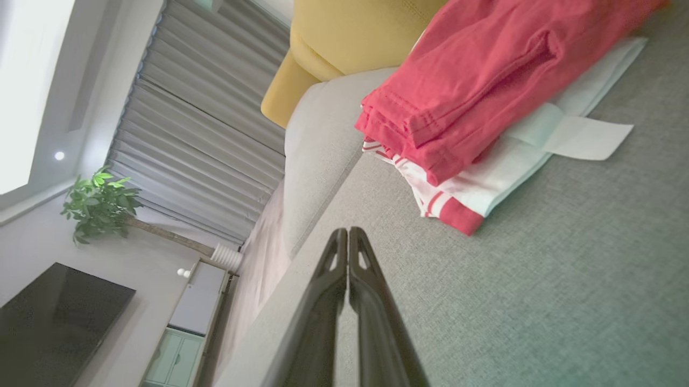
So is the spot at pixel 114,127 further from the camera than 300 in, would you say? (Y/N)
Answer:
N
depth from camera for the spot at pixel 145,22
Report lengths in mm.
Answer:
The camera is 2745 mm from the spot at pixel 145,22.
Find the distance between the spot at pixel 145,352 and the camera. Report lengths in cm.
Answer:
Maybe 214.2 cm.
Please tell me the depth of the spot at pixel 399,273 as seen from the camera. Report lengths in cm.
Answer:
I'd estimate 20.5 cm.
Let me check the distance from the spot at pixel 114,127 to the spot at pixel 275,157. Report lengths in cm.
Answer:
Approximately 192.0 cm.
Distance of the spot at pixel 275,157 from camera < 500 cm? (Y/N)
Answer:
Y
